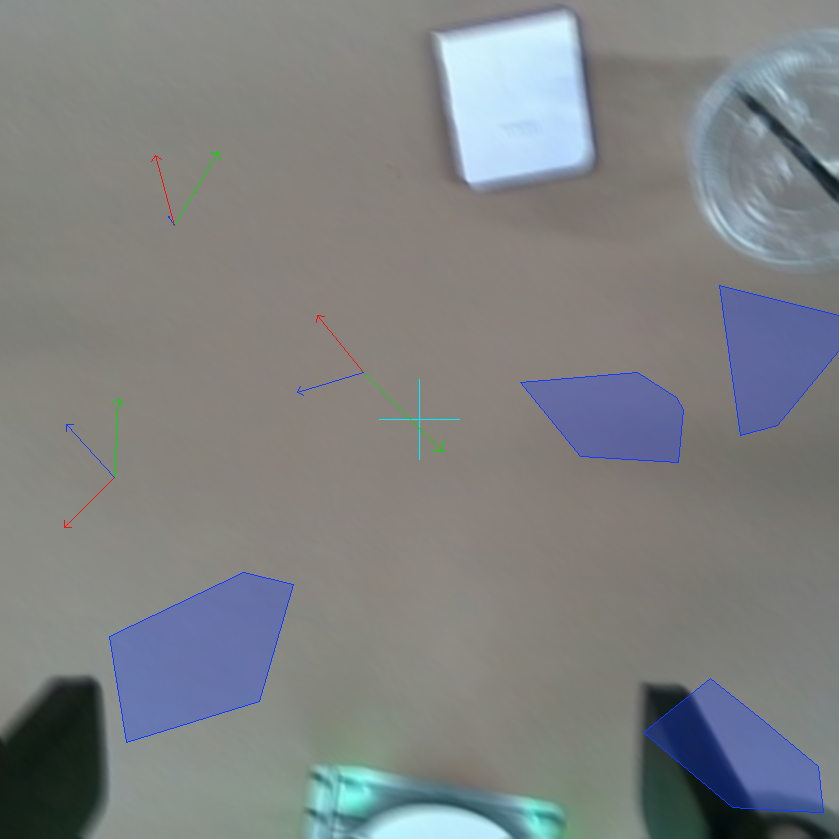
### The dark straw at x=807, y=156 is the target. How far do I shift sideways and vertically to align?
I'd say 167 mm to the right and 125 mm up.

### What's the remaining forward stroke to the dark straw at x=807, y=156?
Close to 239 mm.

